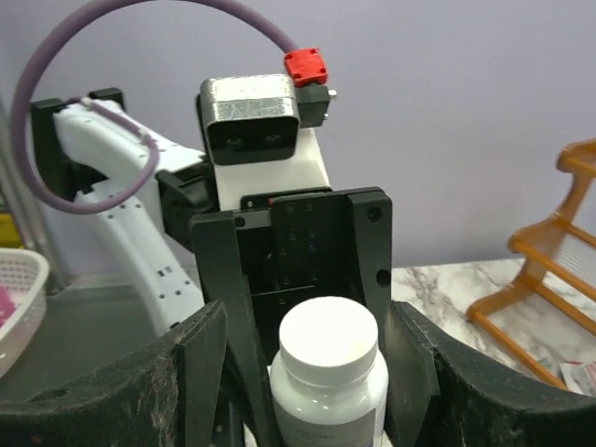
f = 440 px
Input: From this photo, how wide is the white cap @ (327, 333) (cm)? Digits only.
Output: 3.7
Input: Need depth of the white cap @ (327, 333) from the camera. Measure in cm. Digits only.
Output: 16.9
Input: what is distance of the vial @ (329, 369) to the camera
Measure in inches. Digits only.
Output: 6.2
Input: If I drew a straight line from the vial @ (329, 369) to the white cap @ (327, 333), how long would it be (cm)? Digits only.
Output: 1.7
